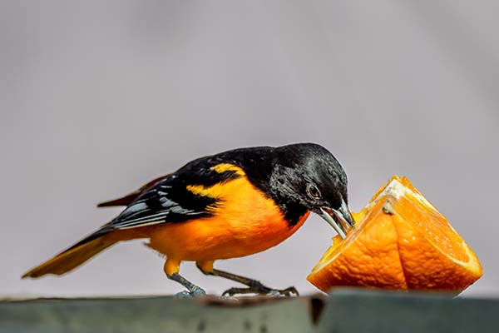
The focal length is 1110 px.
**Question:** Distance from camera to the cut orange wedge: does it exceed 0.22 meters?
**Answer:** Yes

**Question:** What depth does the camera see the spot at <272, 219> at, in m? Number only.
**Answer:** 0.70

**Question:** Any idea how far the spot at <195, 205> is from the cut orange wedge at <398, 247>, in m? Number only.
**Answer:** 0.22

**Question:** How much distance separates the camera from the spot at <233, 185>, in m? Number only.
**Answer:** 0.71

